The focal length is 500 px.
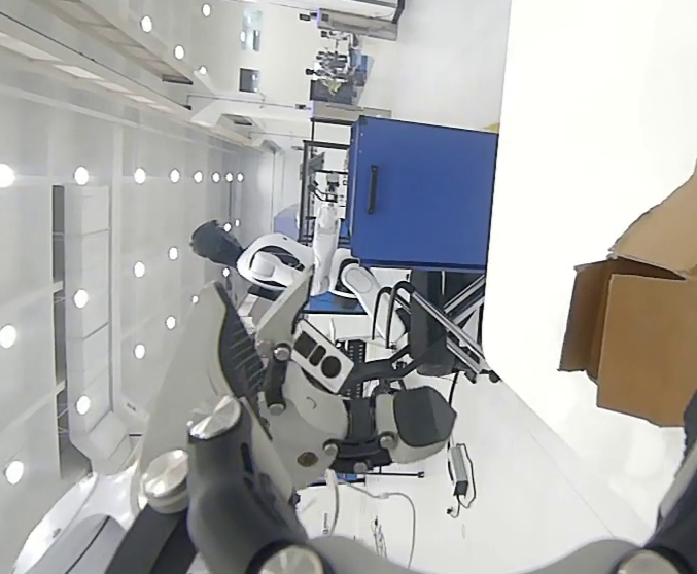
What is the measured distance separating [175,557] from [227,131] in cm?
738.2

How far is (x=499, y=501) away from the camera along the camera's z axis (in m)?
2.403

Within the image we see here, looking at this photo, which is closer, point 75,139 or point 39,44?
point 39,44

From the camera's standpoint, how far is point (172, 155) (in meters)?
7.286

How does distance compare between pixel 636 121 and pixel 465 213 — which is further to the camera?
pixel 465 213

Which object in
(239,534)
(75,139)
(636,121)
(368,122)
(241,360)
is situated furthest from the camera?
(75,139)

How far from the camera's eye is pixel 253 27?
21.673ft

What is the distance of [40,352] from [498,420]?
16.475ft

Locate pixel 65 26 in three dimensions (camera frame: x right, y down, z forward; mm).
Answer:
(-2998, -2794, 5784)

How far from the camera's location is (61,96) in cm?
592.2

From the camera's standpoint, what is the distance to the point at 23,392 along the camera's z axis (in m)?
5.560

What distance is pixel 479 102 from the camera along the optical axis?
2.903 metres

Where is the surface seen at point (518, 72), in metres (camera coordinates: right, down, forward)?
(0.238, -0.295, 0.638)

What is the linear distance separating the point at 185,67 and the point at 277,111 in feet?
4.423

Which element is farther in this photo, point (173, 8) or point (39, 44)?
point (173, 8)

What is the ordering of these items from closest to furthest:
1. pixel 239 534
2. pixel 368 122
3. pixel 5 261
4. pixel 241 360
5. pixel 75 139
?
pixel 239 534, pixel 241 360, pixel 368 122, pixel 5 261, pixel 75 139

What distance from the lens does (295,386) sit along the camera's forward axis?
0.309m

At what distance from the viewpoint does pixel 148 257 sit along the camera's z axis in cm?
699.1

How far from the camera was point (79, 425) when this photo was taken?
6.289 m

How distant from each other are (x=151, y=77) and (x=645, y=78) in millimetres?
7468

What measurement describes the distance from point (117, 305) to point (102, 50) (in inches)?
117.85

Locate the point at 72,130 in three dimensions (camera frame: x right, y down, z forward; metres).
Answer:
(-2.946, -1.712, 5.995)

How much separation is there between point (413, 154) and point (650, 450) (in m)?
1.164
